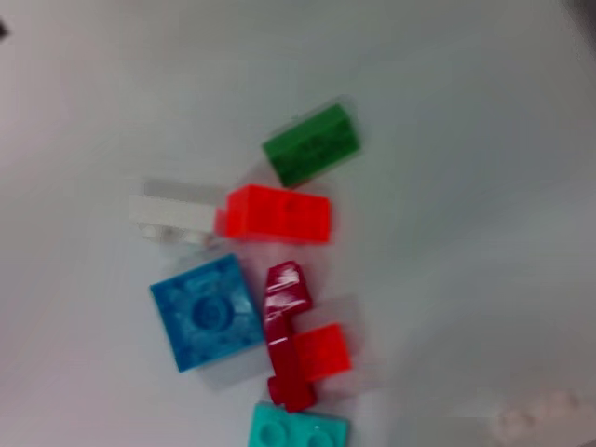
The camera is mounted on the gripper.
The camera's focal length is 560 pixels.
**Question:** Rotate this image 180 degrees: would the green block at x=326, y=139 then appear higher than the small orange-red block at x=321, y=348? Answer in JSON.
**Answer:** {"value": "no"}

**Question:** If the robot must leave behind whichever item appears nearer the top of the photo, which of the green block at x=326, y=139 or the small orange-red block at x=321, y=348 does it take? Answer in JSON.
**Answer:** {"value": "the small orange-red block"}

